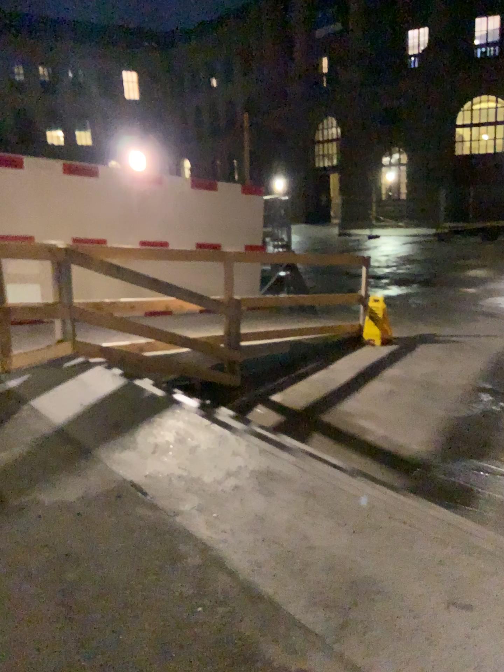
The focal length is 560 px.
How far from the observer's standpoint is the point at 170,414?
11.7ft

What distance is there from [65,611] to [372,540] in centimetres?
113

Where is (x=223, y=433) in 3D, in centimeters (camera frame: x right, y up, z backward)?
(-16, -60, -324)

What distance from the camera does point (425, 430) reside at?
4965 millimetres

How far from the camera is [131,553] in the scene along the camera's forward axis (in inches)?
86.1

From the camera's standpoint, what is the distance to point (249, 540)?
220 centimetres

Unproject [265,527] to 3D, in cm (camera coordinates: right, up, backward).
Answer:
(6, -81, -228)

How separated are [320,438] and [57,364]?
2.30m

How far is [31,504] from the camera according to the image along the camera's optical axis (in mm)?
2604

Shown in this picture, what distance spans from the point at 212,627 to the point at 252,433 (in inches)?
62.6

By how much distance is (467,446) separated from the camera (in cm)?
467

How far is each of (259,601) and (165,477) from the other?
0.99 m

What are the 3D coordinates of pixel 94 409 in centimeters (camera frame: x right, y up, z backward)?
(-104, -54, -372)

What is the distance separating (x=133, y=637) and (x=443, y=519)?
1382 mm

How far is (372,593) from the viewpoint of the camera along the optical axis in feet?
6.19

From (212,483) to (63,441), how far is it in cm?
110

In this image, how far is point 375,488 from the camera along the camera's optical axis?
9.02 ft

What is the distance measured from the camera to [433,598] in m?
1.86
